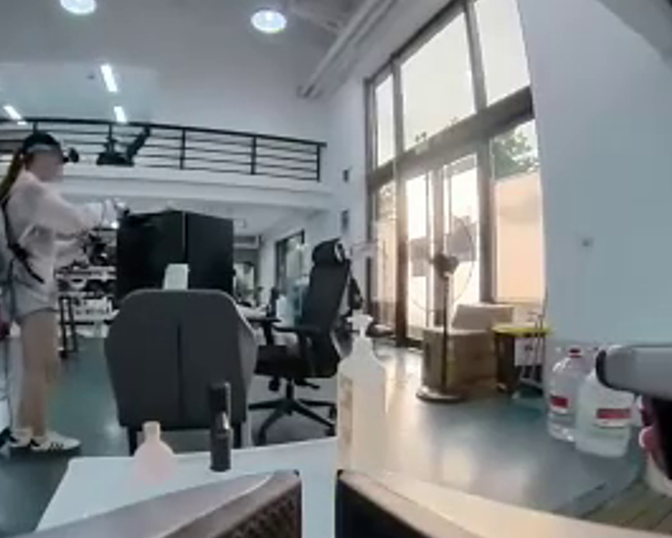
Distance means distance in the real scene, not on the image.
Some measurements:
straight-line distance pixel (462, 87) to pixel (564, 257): 249 centimeters.
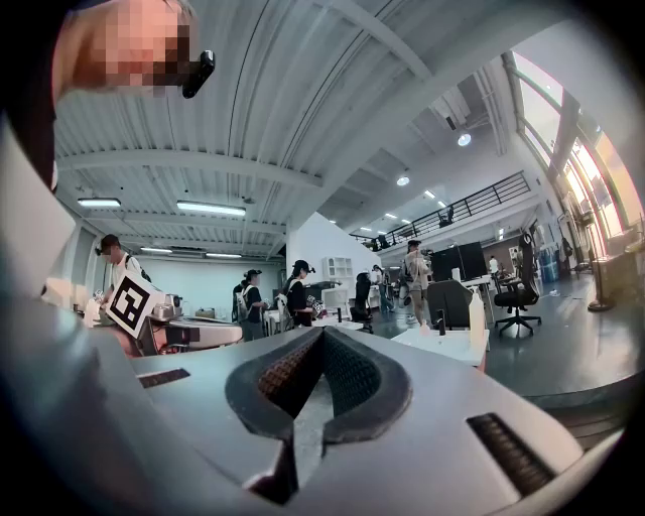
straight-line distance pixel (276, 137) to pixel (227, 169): 80 centimeters.
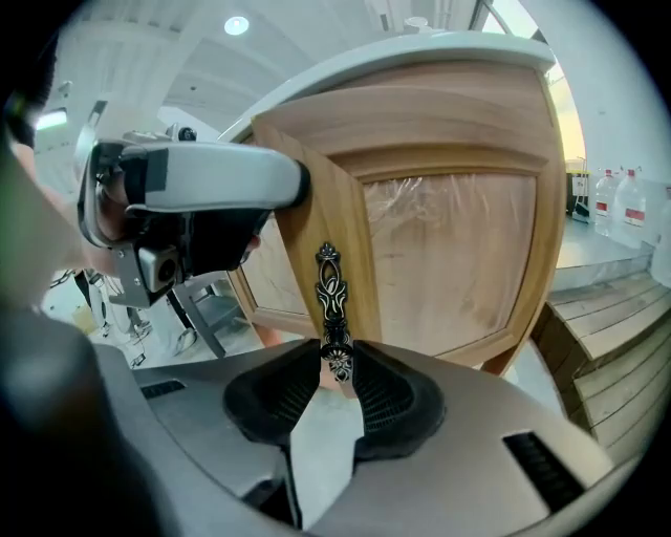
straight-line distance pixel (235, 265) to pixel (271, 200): 9 centimeters.
